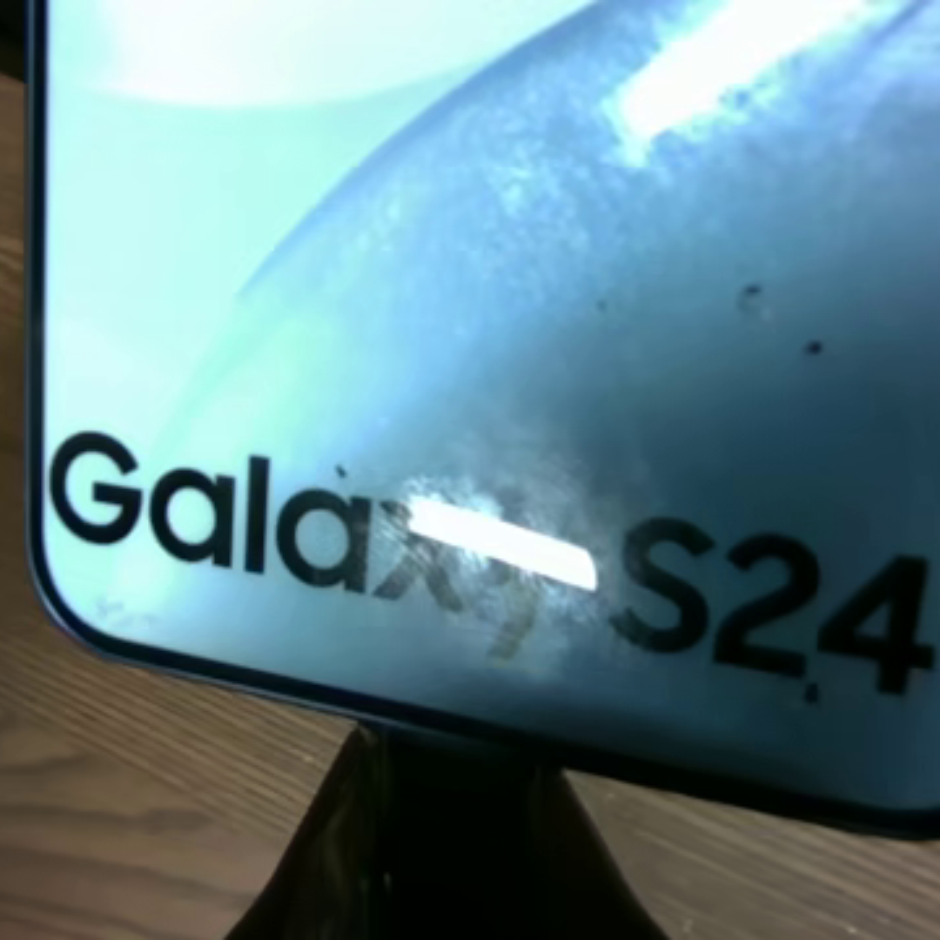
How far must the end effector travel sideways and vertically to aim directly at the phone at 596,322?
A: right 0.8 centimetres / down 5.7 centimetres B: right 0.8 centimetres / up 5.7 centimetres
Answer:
B: right 0.8 centimetres / up 5.7 centimetres
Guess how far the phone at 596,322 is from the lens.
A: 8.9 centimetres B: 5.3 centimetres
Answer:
B: 5.3 centimetres
